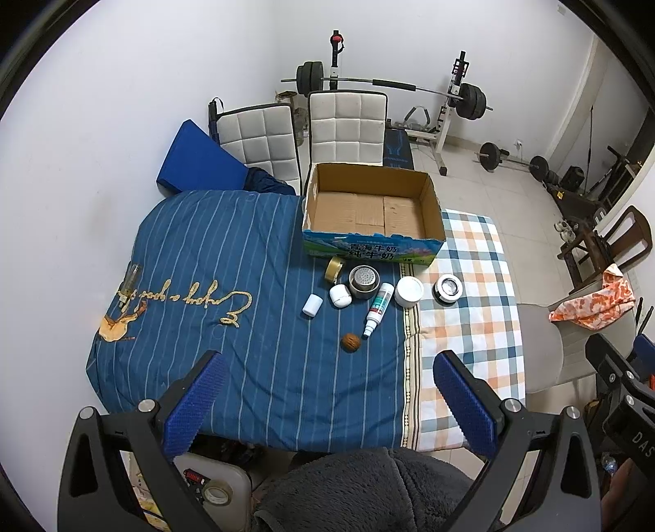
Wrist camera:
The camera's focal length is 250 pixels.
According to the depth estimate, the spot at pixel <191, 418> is 8 centimetres from the camera.
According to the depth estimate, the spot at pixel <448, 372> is 10 centimetres from the camera.
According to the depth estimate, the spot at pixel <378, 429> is 45 centimetres from the camera.
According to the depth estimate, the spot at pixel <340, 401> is 49 centimetres from the camera.
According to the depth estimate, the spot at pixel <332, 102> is 102 centimetres from the camera.
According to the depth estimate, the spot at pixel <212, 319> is 57 centimetres from the camera.
